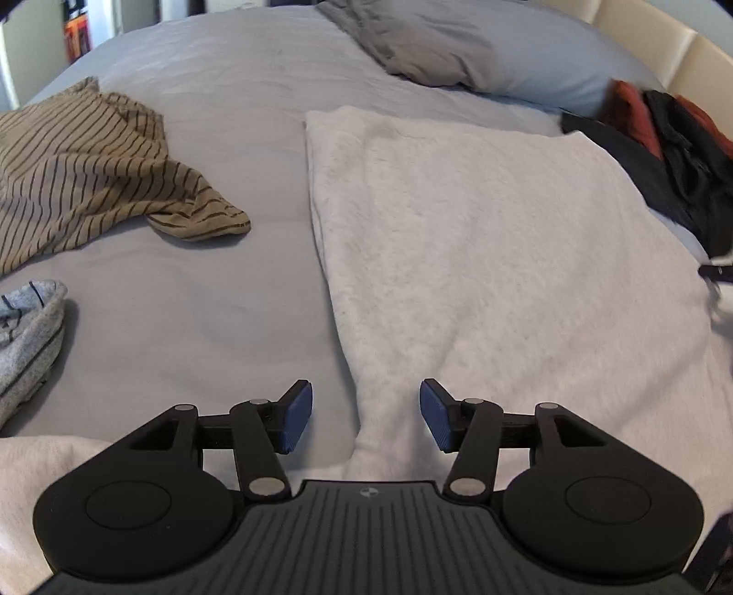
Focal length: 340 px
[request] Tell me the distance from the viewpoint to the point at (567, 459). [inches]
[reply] Close to 2.4 inches.
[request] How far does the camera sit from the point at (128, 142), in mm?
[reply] About 236 millimeters.
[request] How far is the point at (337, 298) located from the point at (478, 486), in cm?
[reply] About 15.5 centimeters apart.
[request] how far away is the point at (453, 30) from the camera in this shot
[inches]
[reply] 20.6 inches from the camera.
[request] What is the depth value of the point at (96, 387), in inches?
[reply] Close to 6.6 inches.
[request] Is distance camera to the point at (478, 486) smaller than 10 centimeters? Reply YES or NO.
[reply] YES
